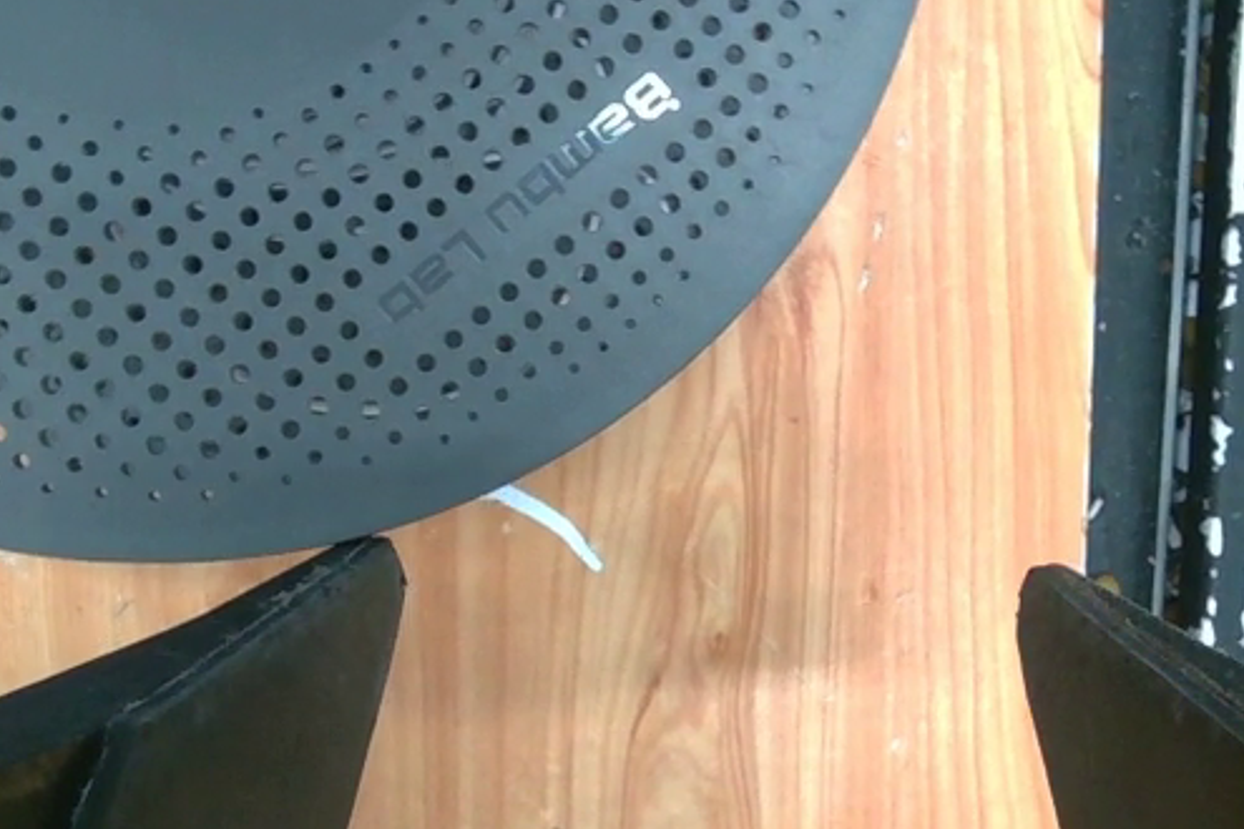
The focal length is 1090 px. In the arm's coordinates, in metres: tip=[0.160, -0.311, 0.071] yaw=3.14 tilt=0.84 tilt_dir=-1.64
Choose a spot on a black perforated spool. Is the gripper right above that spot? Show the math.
Black perforated spool: at (131, 270)
Where the gripper would land: (687, 521)
Gap right in the picture ≈ -0.072 m
Gap up in the picture ≈ 0.038 m
Picture right, in the arm's axes = (cos(yaw), sin(yaw)) = (cos(3.14), sin(3.14)) = (-1.000, 0.002)
Picture up, in the arm's axes = (-sin(yaw), cos(yaw)) = (-0.002, -1.000)
Move = gap right * picture right + gap up * picture up = -0.072 * (-1.000, 0.002) + 0.038 * (-0.002, -1.000) = (0.072, -0.038) m
Target = tip + move = (0.160, -0.311) + (0.072, -0.038) = (0.232, -0.349) m
Distance to move = sqrt(0.072^2 + (-0.038)^2) = 0.081 m
Lined up (within 0.02 m)? 0.081 >= 0.02, so no
